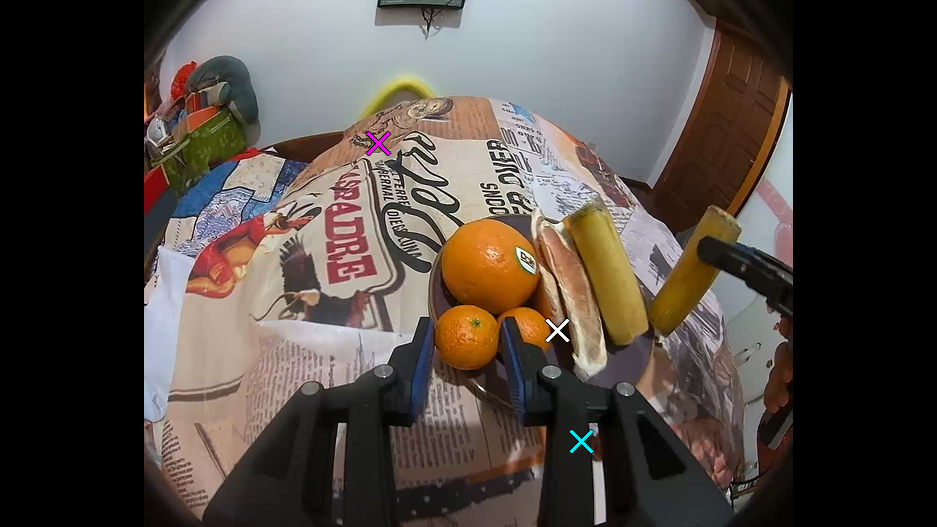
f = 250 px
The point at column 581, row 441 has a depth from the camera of five centimetres.
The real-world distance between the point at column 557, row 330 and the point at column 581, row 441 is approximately thirteen centimetres.
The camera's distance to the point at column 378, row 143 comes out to forty centimetres.
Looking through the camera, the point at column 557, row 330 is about seventeen centimetres away.
